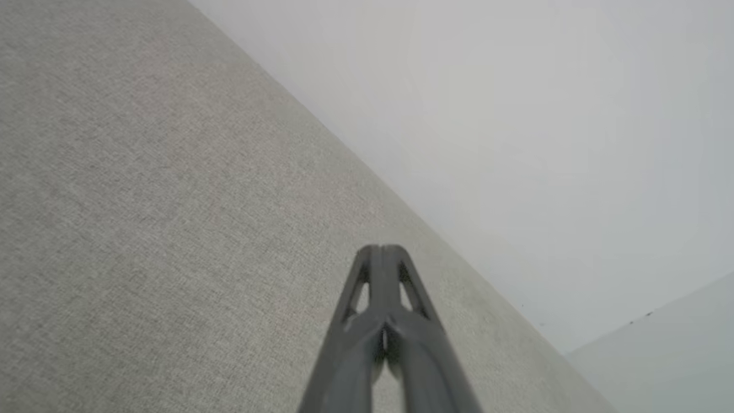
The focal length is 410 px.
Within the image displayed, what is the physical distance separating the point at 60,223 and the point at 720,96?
766mm

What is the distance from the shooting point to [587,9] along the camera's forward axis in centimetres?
51.2

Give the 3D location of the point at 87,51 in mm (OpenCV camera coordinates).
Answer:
(-178, -99, 260)

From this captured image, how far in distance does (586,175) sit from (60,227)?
677 mm

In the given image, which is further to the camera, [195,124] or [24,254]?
[195,124]

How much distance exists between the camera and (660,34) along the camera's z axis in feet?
1.701

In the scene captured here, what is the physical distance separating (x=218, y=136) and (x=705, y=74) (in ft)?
2.126

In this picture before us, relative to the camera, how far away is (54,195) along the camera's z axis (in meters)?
0.189

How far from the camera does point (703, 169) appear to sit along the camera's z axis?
622 millimetres

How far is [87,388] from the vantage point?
0.161 m

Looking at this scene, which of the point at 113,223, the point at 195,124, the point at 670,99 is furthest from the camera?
the point at 670,99

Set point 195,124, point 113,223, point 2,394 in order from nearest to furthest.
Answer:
point 2,394 < point 113,223 < point 195,124

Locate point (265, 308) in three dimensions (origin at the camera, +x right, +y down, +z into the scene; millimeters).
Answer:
(-56, 56, 232)

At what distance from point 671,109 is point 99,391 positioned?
0.723m

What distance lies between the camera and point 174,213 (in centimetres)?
22.9

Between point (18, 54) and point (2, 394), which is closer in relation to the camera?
point (2, 394)

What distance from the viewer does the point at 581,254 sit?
2.410 feet

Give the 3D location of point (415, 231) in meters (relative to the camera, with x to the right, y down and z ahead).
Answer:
(0.049, 0.024, 0.406)

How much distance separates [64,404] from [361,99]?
0.522 meters

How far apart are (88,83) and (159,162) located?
0.213 ft

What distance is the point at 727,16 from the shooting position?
1.611 ft

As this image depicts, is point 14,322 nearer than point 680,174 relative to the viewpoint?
Yes

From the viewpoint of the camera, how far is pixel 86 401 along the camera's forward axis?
15.9 cm
